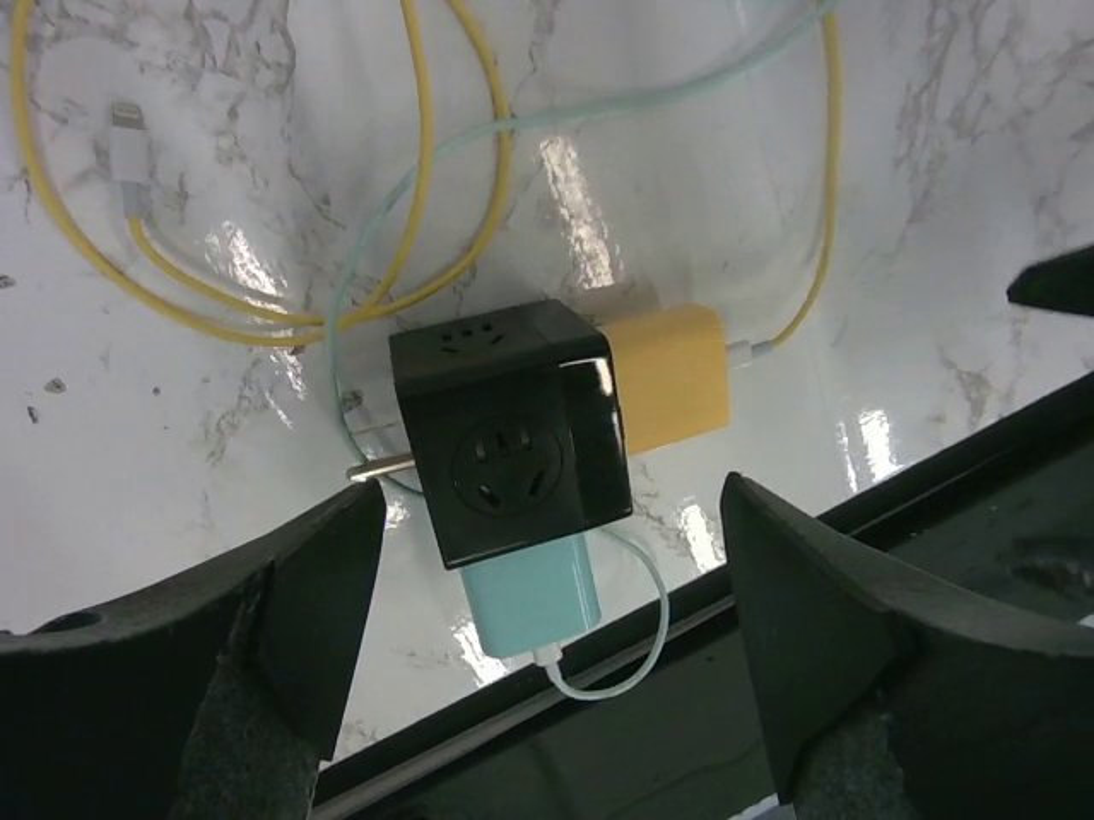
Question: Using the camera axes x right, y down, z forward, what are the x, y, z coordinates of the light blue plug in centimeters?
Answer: (-0.7, 5.9, 21.2)

